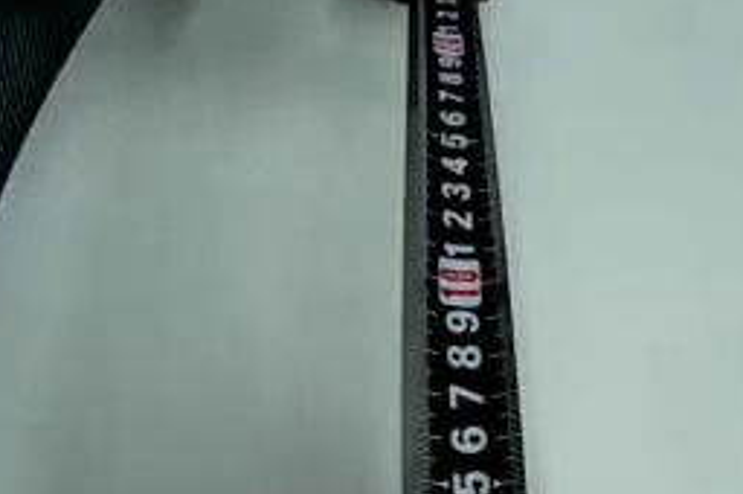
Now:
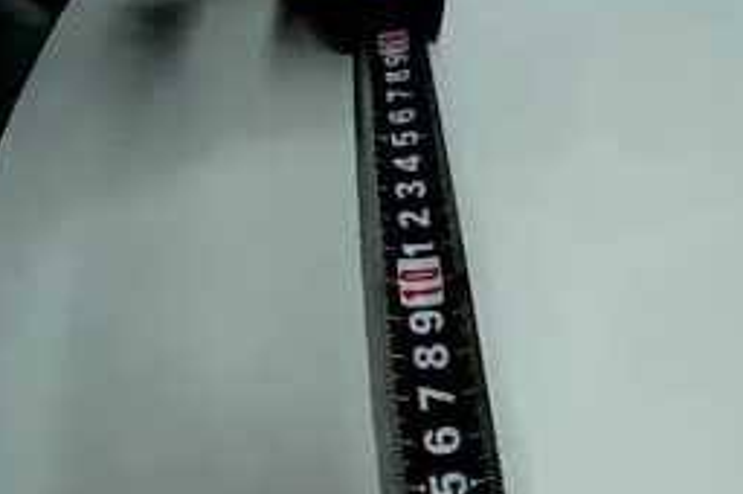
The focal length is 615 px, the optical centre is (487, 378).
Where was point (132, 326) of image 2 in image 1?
[177, 248]
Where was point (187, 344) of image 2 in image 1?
[230, 267]
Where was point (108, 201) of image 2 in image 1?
[164, 137]
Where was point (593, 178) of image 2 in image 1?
[623, 155]
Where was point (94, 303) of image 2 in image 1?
[141, 226]
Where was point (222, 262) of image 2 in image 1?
[271, 197]
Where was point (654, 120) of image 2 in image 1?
[682, 111]
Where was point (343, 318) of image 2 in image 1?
[384, 254]
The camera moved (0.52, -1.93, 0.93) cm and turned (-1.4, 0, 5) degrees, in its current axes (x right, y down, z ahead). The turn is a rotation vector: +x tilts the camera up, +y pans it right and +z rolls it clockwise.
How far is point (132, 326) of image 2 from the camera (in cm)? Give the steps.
Same point in image 1: (177, 248)
Lens distortion: too large to triangulate
Estimated depth: about 15.0 cm
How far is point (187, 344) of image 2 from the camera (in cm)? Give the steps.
Same point in image 1: (230, 267)
Lens distortion: too large to triangulate
Estimated depth: about 14.7 cm
